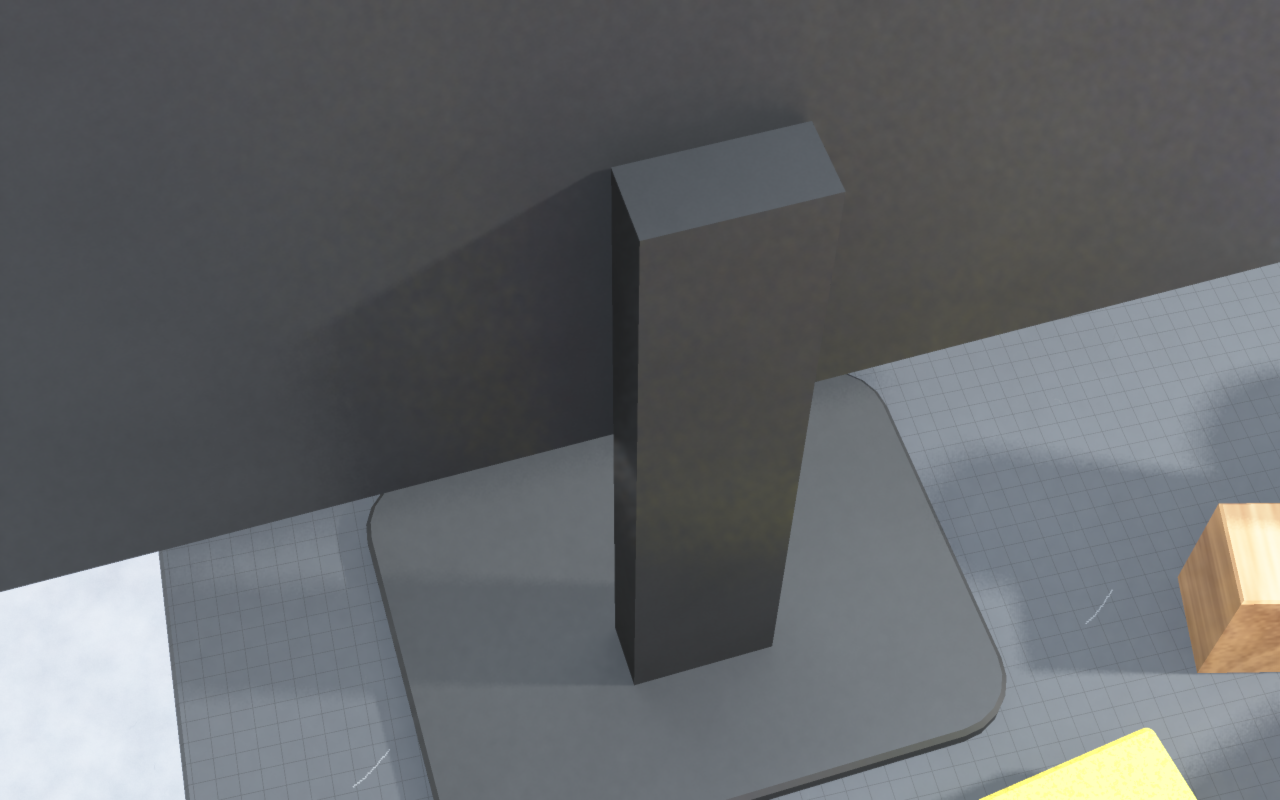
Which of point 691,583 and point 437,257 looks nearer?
point 437,257

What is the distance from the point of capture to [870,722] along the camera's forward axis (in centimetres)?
67.0

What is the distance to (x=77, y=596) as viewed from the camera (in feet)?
4.97

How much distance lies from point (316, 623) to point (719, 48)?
34.4 cm

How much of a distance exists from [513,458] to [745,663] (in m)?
0.16

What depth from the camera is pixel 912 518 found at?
0.72 metres

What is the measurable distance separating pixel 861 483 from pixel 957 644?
7.8cm

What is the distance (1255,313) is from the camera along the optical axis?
0.79 metres

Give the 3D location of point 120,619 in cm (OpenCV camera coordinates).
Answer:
(-43.3, 18.3, 150.4)

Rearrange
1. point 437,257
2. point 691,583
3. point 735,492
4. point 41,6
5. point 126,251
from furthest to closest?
point 691,583
point 735,492
point 437,257
point 126,251
point 41,6

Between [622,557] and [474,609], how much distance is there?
96 millimetres

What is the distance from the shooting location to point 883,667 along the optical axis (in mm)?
682

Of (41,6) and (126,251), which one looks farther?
(126,251)

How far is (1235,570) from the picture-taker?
2.130ft

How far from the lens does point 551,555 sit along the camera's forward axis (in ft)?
2.32

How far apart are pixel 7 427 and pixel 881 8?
25.3cm

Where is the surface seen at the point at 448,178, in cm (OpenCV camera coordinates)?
(-4.8, -5.5, 45.1)

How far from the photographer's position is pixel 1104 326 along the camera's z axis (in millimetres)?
782

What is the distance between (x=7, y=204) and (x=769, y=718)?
361 millimetres

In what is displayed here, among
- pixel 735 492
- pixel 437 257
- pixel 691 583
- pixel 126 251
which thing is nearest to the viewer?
pixel 126 251

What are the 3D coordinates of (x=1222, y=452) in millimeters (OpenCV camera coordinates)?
(241, 22, 747)

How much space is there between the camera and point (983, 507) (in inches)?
28.82

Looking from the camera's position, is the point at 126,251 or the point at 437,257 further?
the point at 437,257
